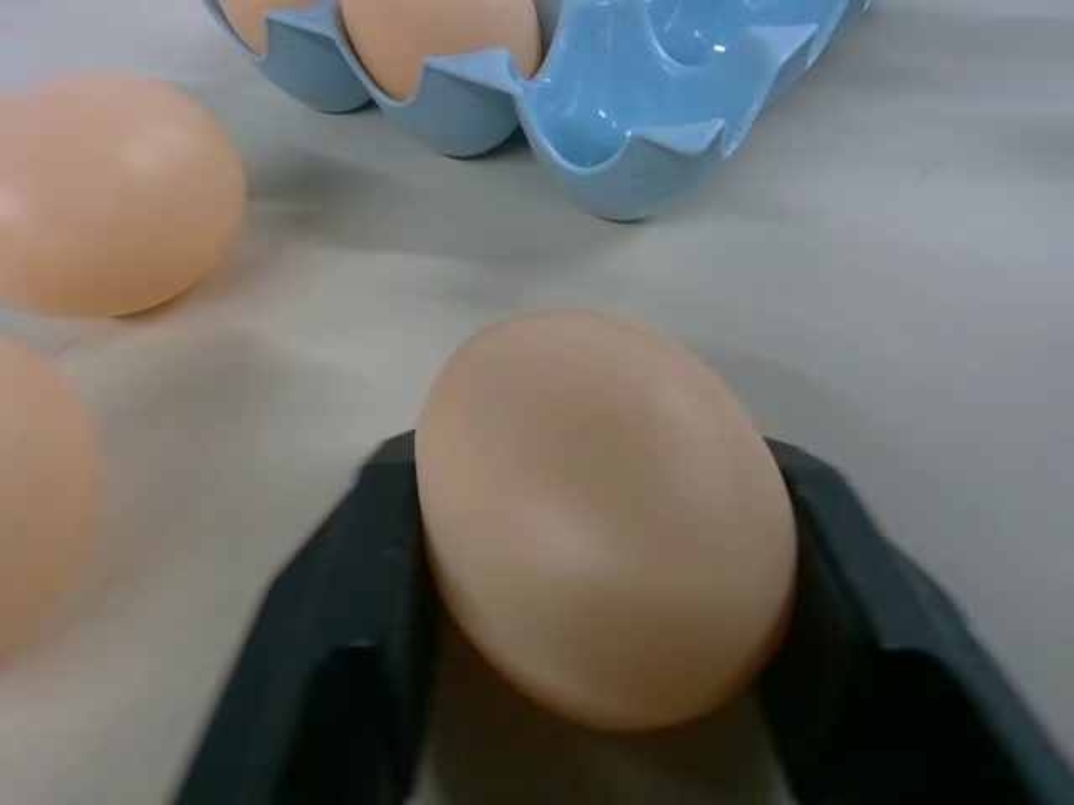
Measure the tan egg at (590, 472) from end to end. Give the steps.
True size: about 4.7 cm
Opposite edges: (537, 314), (674, 722)
Size in pixels = sqrt((674 - 537)^2 + (722 - 314)^2) = 430 px
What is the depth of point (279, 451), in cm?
10.1
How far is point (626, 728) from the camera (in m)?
0.066
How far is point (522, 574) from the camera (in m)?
0.065
